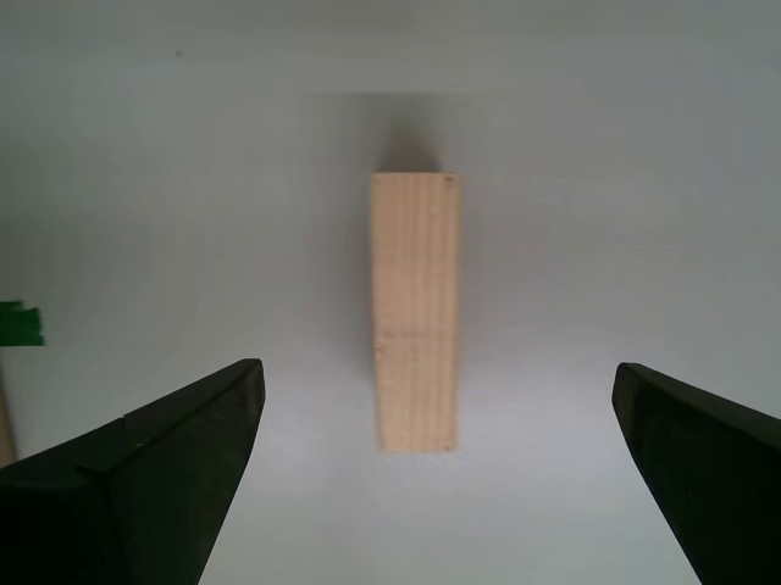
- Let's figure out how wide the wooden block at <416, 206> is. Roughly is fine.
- 4 centimeters
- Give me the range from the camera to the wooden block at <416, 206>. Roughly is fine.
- 19 centimeters
